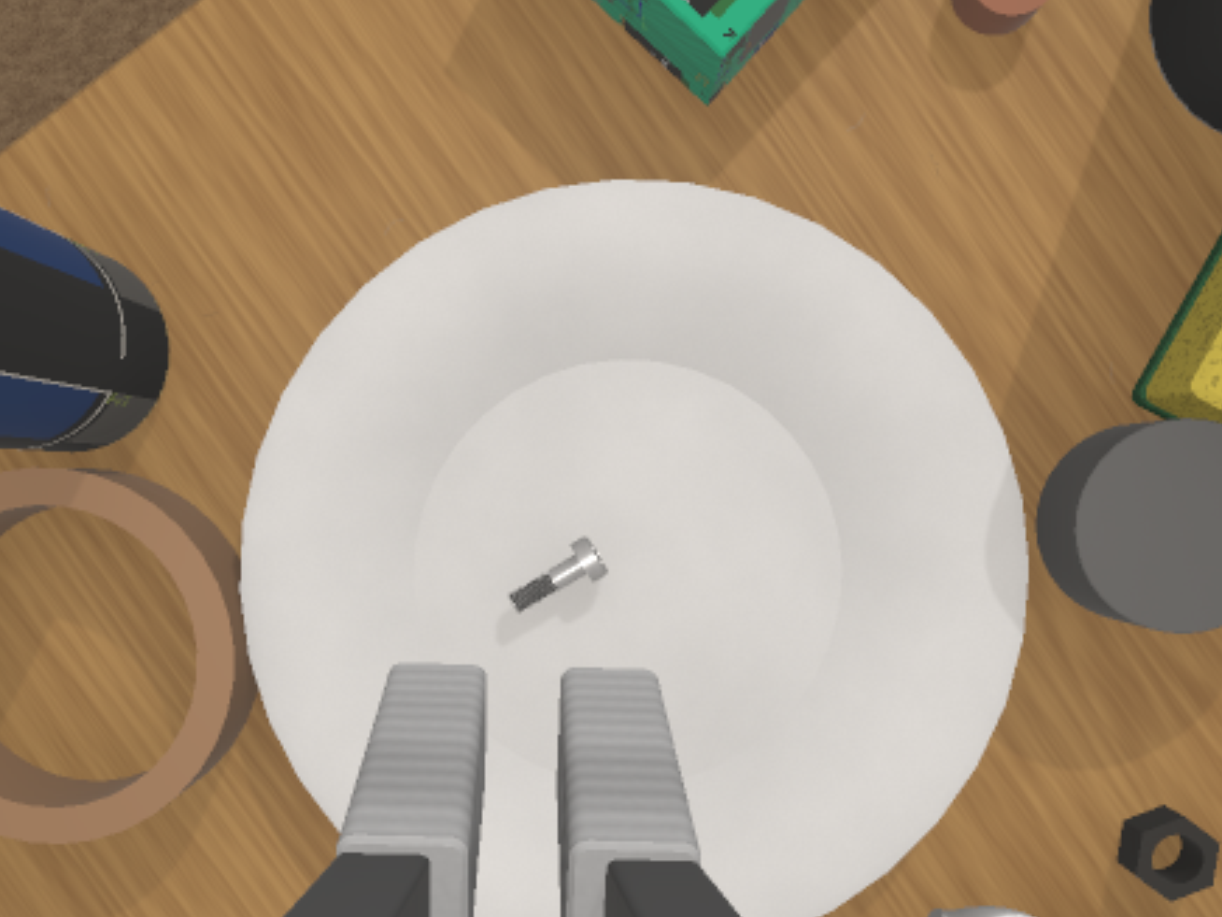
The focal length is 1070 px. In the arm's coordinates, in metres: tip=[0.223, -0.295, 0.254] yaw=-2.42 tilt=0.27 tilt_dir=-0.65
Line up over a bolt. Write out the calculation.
Bolt: at (561, 576)
Spot straight below the gripper: (560, 586)
Gap right in the image ≈ 0.000 m
Gap up in the image ≈ 0.003 m
Image right, in the arm's axes = (cos(yaw), sin(yaw)) = (cos(-2.42), sin(-2.42)) = (-0.751, -0.661)
Image up, in the arm's axes = (-sin(yaw), cos(yaw)) = (0.661, -0.751)
Move = gap right × image right + gap up × image up = 0.000 × (-0.751, -0.661) + 0.003 × (0.661, -0.751) = (0.002, -0.002) m
Goal = tip + move = (0.223, -0.295) + (0.002, -0.002) = (0.225, -0.297) m
Distance to move = √(0.002² + (-0.002)²) = 0.003 m
Lined up already (within 0.02 m)? 0.003 < 0.02, so yes
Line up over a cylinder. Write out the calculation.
Cylinder: at (1167, 525)
Spot straight below the gripper: (560, 586)
Gap right in the image ≈ 0.143 m
Gap up in the image ≈ 0.020 m
Image right, in the arm's axes = (cos(yaw), sin(yaw)) = (cos(-2.42), sin(-2.42)) = (-0.751, -0.661)
Image up, in the arm's axes = (-sin(yaw), cos(yaw)) = (0.661, -0.751)
Move = gap right × image right + gap up × image up = 0.143 × (-0.751, -0.661) + 0.020 × (0.661, -0.751) = (-0.094, -0.110) m
Goal = tip + move = (0.223, -0.295) + (-0.094, -0.110) = (0.129, -0.405) m
Distance to move = √((-0.094)² + (-0.110)²) = 0.145 m
Lined up already (within 0.02 m)? 0.145 ≥ 0.02, so no
